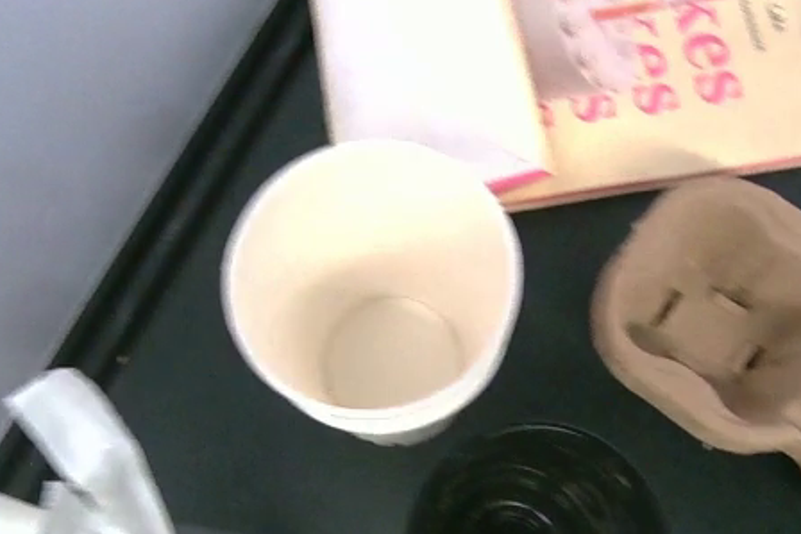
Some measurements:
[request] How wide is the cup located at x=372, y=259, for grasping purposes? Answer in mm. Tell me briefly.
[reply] My estimate is 88 mm.
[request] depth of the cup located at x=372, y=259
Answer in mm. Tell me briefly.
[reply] The depth is 277 mm.
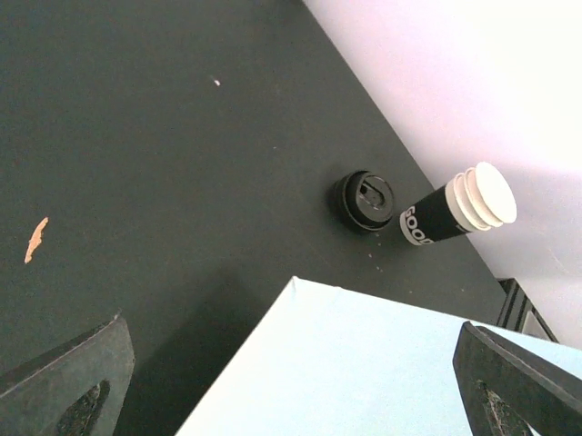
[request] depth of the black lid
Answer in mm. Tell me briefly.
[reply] The depth is 479 mm.
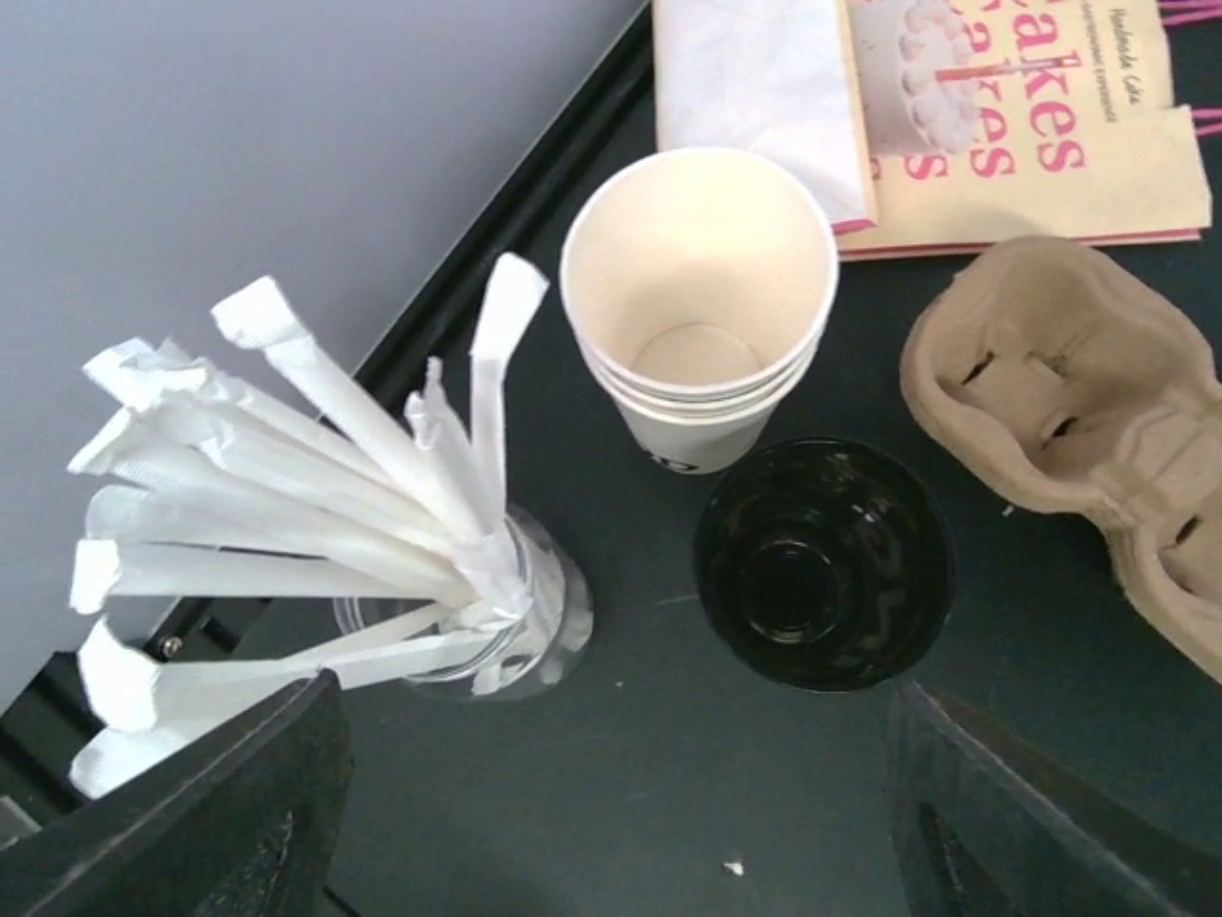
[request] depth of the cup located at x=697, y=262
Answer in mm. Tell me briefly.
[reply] The depth is 297 mm.
